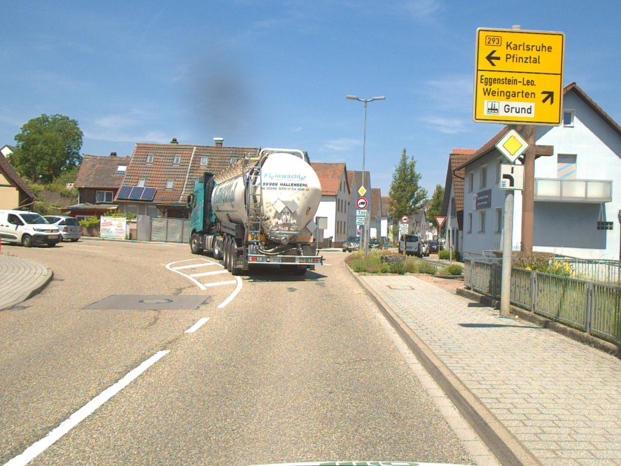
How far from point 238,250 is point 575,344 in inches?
536

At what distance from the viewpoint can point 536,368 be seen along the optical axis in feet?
21.2

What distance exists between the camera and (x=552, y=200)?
98.3 ft

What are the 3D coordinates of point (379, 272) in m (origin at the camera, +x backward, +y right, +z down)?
(-21.24, 2.36, 1.27)

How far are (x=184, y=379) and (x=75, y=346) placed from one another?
2.59 meters

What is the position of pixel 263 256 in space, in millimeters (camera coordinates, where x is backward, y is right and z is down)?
(-18274, -1369, 663)

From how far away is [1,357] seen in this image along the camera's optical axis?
25.4ft

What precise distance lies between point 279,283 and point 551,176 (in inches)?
724

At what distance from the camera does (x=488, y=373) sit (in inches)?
245

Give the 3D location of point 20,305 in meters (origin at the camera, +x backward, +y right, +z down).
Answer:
(-12.72, -5.76, 1.38)

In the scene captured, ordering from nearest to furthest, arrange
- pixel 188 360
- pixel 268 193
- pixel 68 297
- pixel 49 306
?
pixel 188 360 < pixel 49 306 < pixel 68 297 < pixel 268 193

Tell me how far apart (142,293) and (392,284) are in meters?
6.47

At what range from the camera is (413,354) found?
7845 millimetres

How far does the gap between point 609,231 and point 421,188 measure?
21.2m

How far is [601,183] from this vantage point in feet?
97.8

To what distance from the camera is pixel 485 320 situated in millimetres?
10008

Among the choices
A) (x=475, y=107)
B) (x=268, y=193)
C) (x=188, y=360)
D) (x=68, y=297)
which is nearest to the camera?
(x=188, y=360)

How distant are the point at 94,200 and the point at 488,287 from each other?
5053 centimetres

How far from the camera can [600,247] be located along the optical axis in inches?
1211

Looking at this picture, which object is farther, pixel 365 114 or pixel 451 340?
pixel 365 114

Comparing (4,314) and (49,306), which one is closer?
(4,314)

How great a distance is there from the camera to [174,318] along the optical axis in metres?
11.2

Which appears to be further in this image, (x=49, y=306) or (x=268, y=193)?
(x=268, y=193)
